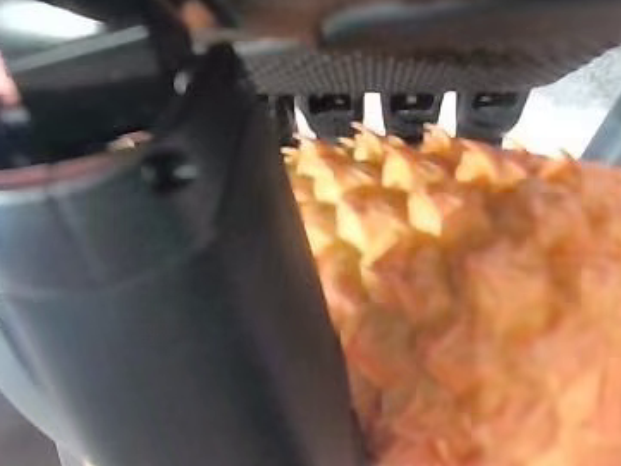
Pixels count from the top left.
How far apart, point to point, are the spot at (556, 451) and the spot at (442, 224)? Measure in centimeters. A rough figure will do. Digits only.
4

How far from the camera would you say the spot at (36, 416) is? Measure in centimeters. A rough figure will do. Digits only.
18

Tell me the distance from the viewpoint to the spot at (432, 231). Measure in centimeters. A rough figure will do. Digits only.
10

Estimate the distance from the camera to the spot at (71, 315). Measure in centimeters. A rough figure will do. Digits only.
5

What depth would a depth sensor at the camera report for the spot at (331, 267)? Measure in centimeters. A rough figure will do. Digits only.
10

The spot at (432, 231) and the spot at (331, 267): distance? Measure in centimeters. A rough figure will do. Digits only.
2

The spot at (556, 451) — depth? Measure in centimeters. A rough figure will do. Digits only.
8

What is the distance between the camera and the spot at (442, 224)? Measure in centimeters. A rough figure will do. Digits only.
10

